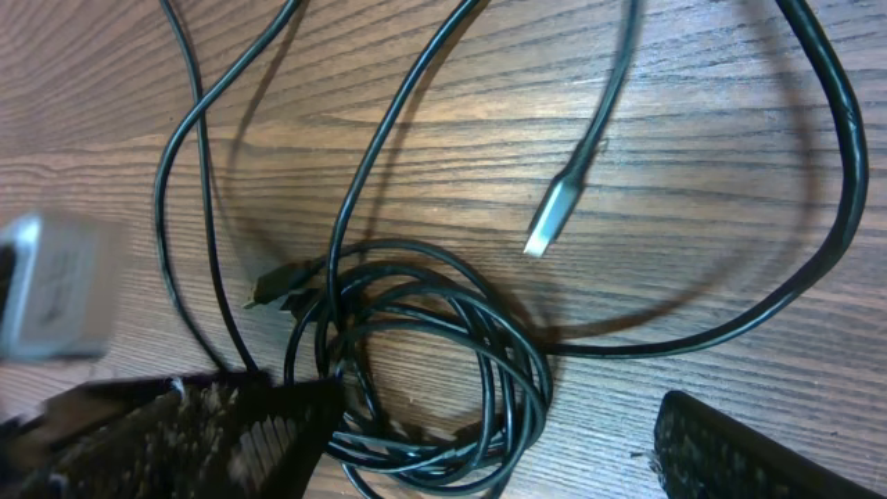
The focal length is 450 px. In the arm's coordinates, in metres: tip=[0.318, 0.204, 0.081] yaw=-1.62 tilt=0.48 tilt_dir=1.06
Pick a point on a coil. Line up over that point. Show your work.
Coil: pixel (417, 352)
Spot straight below the gripper: (538, 291)
Error right in the picture ~ -0.053 m
Error up in the picture ~ -0.038 m
Picture right, in the arm's axes = (cos(yaw), sin(yaw)) = (cos(-1.62), sin(-1.62)) = (-0.049, -0.999)
Picture up, in the arm's axes = (-sin(yaw), cos(yaw)) = (0.999, -0.049)
Move = error right * picture right + error up * picture up = -0.053 * (-0.049, -0.999) + (-0.038) * (0.999, -0.049) = (-0.035, 0.055) m
Target = tip + move = (0.318, 0.204) + (-0.035, 0.055) = (0.283, 0.259) m
Length of the move = sqrt((-0.035)**2 + 0.055**2) = 0.065 m
Lined up before the move (within 0.02 m)? 0.065 >= 0.02, so no
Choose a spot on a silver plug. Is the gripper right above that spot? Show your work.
Silver plug: pixel (555, 219)
Spot straight below the gripper: (538, 291)
Error right in the picture ~ 0.006 m
Error up in the picture ~ 0.028 m
Picture right, in the arm's axes = (cos(yaw), sin(yaw)) = (cos(-1.62), sin(-1.62)) = (-0.049, -0.999)
Picture up, in the arm's axes = (-sin(yaw), cos(yaw)) = (0.999, -0.049)
Move = error right * picture right + error up * picture up = 0.006 * (-0.049, -0.999) + 0.028 * (0.999, -0.049) = (0.028, -0.007) m
Target = tip + move = (0.318, 0.204) + (0.028, -0.007) = (0.346, 0.197) m
Length of the move = sqrt(0.028**2 + (-0.007)**2) = 0.029 m
Lined up (within 0.02 m)? 0.029 >= 0.02, so no
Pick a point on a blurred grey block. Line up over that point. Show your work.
Blurred grey block: pixel (49, 283)
Spot straight below the gripper: (538, 291)
Error right in the picture ~ -0.113 m
Error up in the picture ~ 0.017 m
Picture right, in the arm's axes = (cos(yaw), sin(yaw)) = (cos(-1.62), sin(-1.62)) = (-0.049, -0.999)
Picture up, in the arm's axes = (-sin(yaw), cos(yaw)) = (0.999, -0.049)
Move = error right * picture right + error up * picture up = -0.113 * (-0.049, -0.999) + 0.017 * (0.999, -0.049) = (0.023, 0.112) m
Target = tip + move = (0.318, 0.204) + (0.023, 0.112) = (0.341, 0.316) m
Length of the move = sqrt(0.023**2 + 0.112**2) = 0.114 m
Lined up before the move (within 0.02 m)? 0.114 >= 0.02, so no
